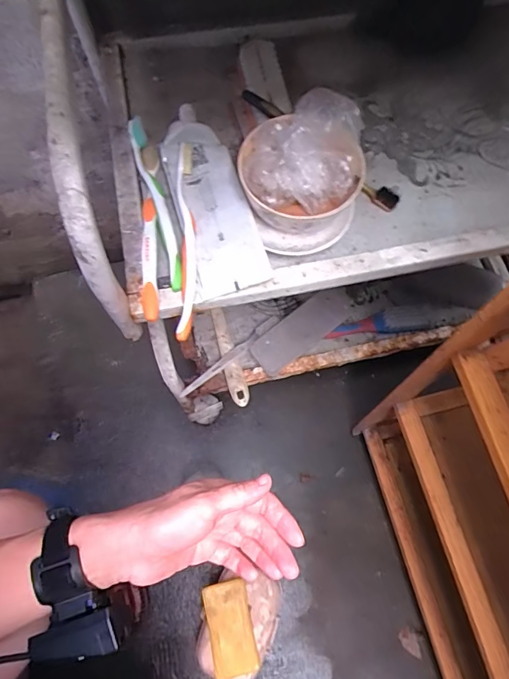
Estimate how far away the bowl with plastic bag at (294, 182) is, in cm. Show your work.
Edge pixels: (311, 90), (311, 254)
Actual size across the view ≈ 13.2 cm
Size in the image = 254 − 90 = 164 px
Focal length ≈ 440 px
Depth = focal length × actual size ÷ size in the image = 440 × 13.2 ÷ 164 = 35.4 cm
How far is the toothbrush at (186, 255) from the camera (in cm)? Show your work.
Edge pixels: (186, 144), (186, 341)
Actual size across the view ≈ 16.2 cm
Size in the image = 341 − 144 = 197 px
Depth = focal length × actual size ÷ size in the image = 440 × 16.2 ÷ 197 = 36.2 cm
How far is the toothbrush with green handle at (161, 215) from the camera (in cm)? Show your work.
Edge pixels: (131, 120), (180, 290)
Actual size across the view ≈ 15.1 cm
Size in the image = √((180 − 131)² + (290 − 120)²) = 177 px
Depth = focal length × actual size ÷ size in the image = 440 × 15.1 ÷ 177 = 37.5 cm
